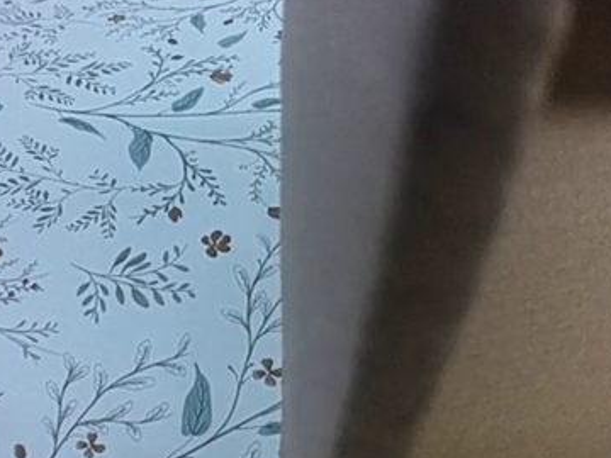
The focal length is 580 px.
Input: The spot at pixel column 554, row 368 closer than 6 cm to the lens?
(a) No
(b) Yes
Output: a
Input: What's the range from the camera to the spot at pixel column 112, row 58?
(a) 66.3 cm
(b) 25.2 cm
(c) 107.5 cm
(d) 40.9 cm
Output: d
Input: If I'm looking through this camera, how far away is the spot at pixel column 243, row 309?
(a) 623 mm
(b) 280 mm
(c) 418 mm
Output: b
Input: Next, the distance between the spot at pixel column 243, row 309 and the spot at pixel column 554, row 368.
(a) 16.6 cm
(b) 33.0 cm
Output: a
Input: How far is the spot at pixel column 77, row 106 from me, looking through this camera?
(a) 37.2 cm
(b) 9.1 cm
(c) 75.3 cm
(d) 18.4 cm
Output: a
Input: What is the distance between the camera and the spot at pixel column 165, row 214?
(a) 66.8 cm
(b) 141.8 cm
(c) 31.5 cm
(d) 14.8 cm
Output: c
